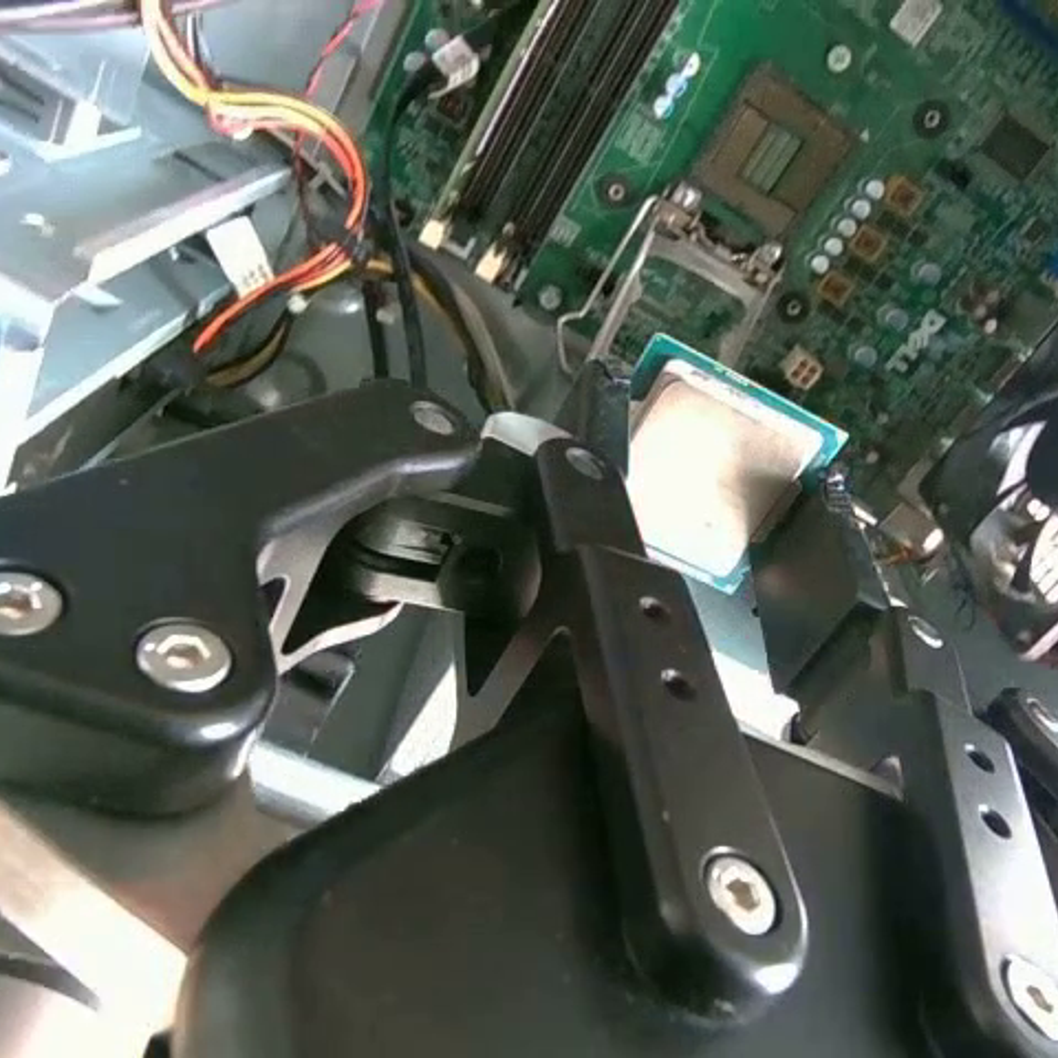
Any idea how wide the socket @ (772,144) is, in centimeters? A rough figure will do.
4 cm
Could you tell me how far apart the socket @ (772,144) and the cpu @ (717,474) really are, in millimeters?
181 mm
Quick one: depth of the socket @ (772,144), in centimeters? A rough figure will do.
29 cm
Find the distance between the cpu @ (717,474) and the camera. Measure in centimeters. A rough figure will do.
15 cm
